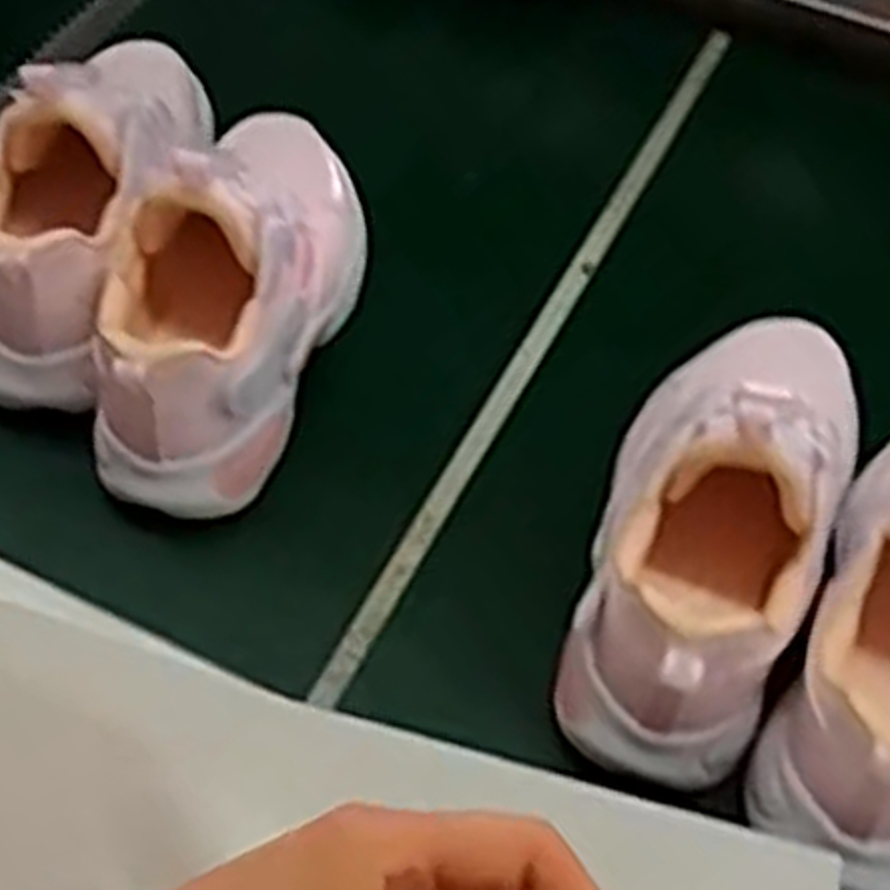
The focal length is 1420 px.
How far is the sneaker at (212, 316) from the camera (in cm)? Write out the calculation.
Edges: (303, 118), (121, 501)
Real span across the line of sight: about 18.0 cm
Apparent span = sqrt((303 - 121)^2 + (501 - 118)^2) = 424 px
Depth = focal length * real span / apparent span = 1420 * 18.0 / 424 = 60.3 cm
